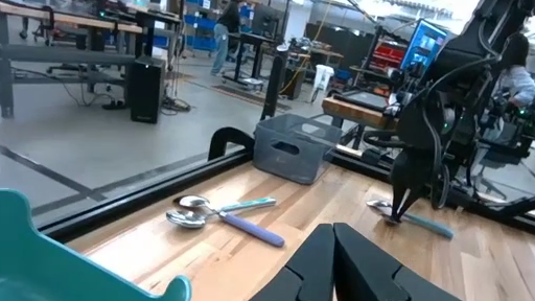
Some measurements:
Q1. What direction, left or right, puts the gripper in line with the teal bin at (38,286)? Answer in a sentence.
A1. In the photo, the teal bin at (38,286) is found to the left of the gripper.

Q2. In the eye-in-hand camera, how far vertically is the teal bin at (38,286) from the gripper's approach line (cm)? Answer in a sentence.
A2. To line the gripper up with the teal bin at (38,286) in its own frame, it must move 11.9 cm down.

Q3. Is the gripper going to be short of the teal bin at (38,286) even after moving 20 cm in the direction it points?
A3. no

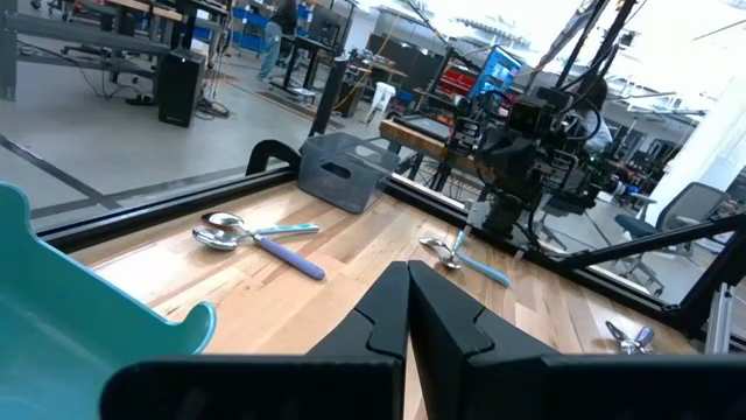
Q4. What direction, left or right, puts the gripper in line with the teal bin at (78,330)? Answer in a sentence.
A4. In the photo, the teal bin at (78,330) is found to the left of the gripper.

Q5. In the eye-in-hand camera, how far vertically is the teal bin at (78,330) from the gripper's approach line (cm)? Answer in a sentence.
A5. To line the gripper up with the teal bin at (78,330) in its own frame, it must move 10.4 cm down.

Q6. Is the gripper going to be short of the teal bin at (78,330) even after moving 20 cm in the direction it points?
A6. no

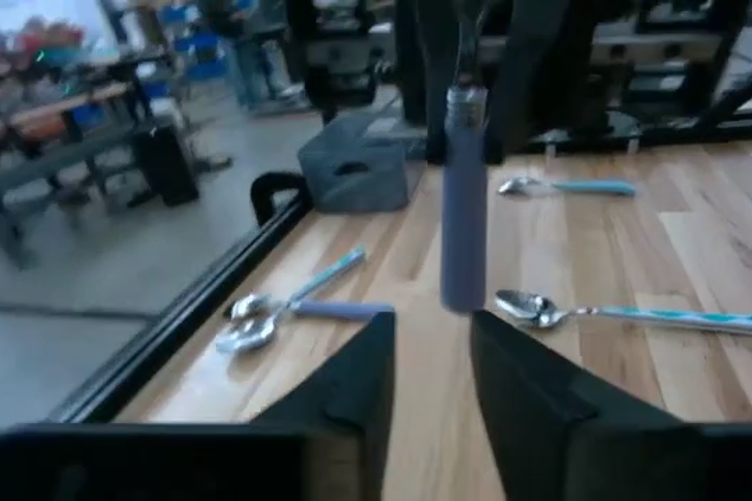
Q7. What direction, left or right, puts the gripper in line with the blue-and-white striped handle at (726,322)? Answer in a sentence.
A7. In the photo, the blue-and-white striped handle at (726,322) is found to the right of the gripper.

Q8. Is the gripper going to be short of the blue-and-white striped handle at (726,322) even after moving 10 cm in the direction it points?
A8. yes

